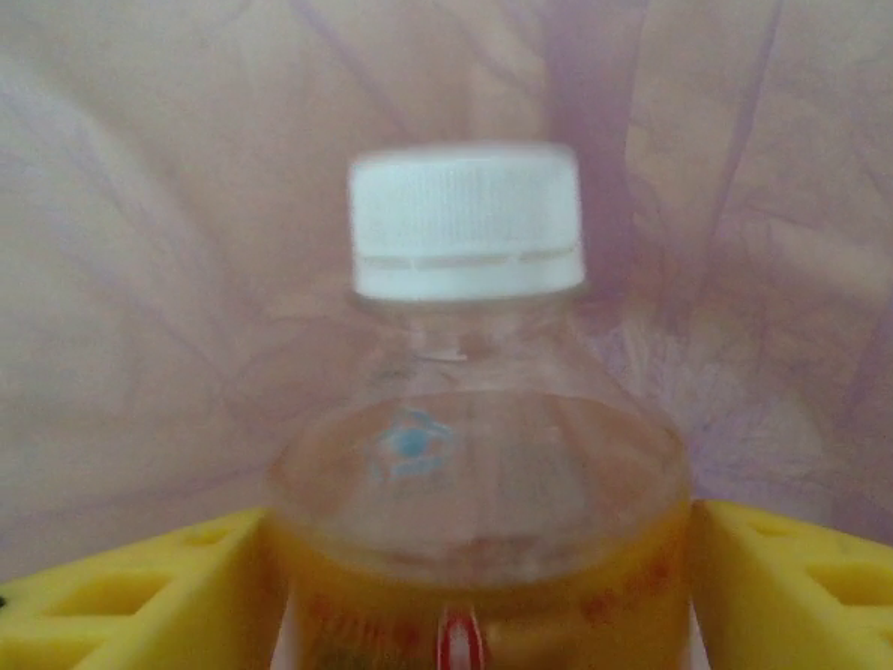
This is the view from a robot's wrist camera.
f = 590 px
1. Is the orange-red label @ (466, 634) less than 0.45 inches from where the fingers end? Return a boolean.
False
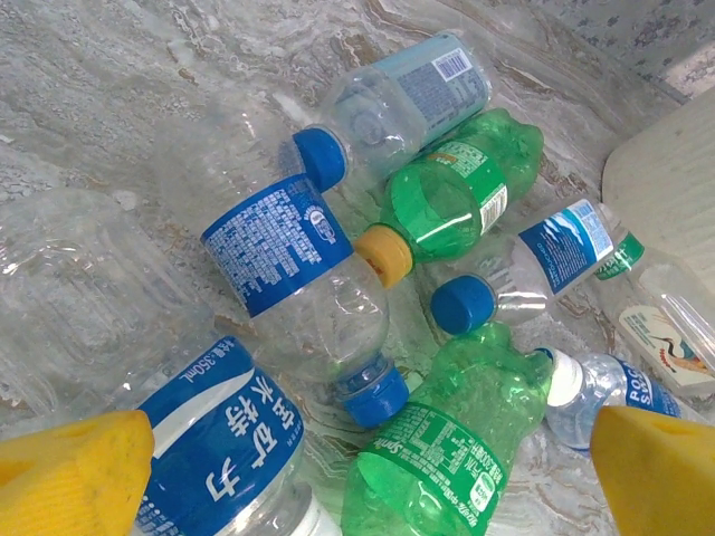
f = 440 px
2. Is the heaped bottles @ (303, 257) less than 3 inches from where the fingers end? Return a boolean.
False
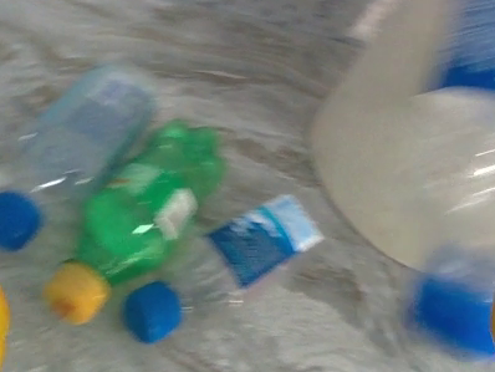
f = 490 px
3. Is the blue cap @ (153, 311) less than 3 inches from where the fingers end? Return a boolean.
False
